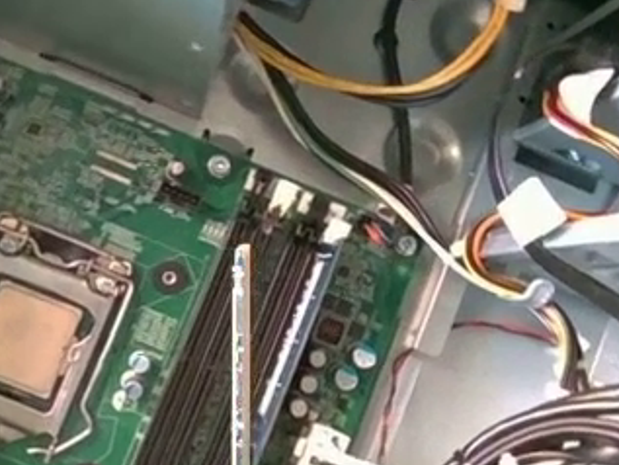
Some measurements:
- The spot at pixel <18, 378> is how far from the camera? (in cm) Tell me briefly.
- Estimated at 24.9 cm.
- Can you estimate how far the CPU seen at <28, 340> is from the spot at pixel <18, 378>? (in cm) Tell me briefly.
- ~1.3 cm
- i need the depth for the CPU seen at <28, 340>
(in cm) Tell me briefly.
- Close to 25.1 cm.
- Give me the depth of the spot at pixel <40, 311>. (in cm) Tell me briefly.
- Roughly 25.3 cm from the viewpoint.
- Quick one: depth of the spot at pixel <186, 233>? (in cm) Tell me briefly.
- Looks like 27.2 cm.
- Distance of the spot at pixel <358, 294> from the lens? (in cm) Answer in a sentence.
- The camera is 28.3 cm from the spot at pixel <358, 294>.
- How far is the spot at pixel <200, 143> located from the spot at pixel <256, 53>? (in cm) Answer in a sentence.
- They're about 3.7 cm apart.
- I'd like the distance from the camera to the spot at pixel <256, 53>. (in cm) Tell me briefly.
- About 26.7 cm from the camera.
